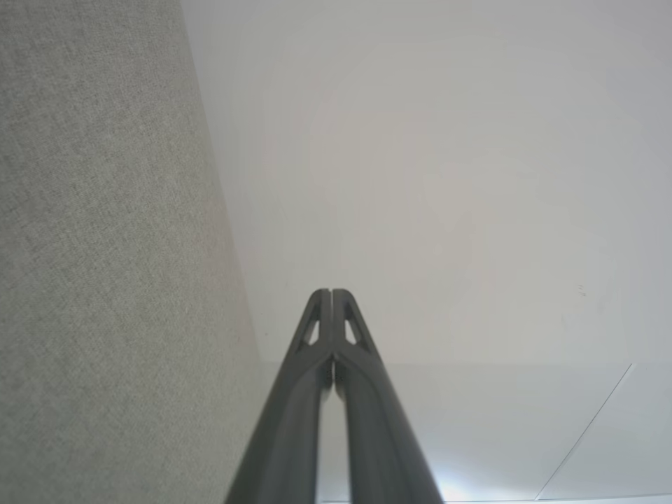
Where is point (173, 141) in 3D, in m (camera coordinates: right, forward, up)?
(-0.133, 0.283, 0.091)

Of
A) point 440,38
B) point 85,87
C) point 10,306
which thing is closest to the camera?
point 10,306

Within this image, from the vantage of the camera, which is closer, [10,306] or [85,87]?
[10,306]

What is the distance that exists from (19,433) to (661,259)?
62.6cm

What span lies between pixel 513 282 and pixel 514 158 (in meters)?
0.166

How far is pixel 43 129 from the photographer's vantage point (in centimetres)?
14.9

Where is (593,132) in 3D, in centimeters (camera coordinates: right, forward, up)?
(28.0, 36.4, 13.0)

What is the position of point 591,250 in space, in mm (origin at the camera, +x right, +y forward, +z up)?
(324, 422, 2)

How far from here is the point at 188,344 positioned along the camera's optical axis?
0.285 meters

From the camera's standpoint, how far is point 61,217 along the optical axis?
15.7cm

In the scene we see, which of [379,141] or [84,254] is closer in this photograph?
[84,254]

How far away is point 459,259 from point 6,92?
1.430 feet

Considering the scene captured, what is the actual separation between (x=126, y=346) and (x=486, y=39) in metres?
0.416

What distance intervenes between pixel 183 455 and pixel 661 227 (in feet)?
1.875

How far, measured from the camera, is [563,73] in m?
0.347

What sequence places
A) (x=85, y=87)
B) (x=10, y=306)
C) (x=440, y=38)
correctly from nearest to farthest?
(x=10, y=306)
(x=85, y=87)
(x=440, y=38)

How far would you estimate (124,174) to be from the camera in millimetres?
210

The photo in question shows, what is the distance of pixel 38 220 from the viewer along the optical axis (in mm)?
145

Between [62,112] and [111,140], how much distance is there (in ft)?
0.123

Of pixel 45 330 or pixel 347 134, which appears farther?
pixel 347 134

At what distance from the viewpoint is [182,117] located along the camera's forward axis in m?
0.305

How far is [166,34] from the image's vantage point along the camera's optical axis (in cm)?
28.0

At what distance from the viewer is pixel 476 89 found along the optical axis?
0.360 m
